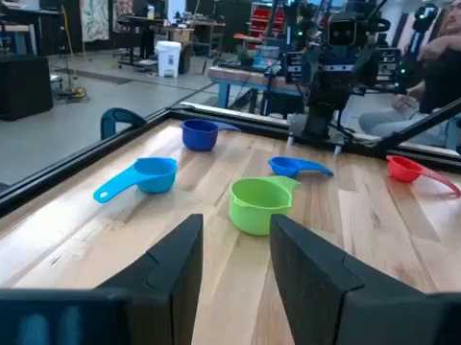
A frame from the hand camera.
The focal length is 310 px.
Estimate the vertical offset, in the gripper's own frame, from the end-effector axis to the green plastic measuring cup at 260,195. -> 12.0 centimeters down.
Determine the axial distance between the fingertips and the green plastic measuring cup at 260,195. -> 30.5 centimeters.
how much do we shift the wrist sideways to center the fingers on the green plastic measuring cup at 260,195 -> 5.7 centimeters to the right.
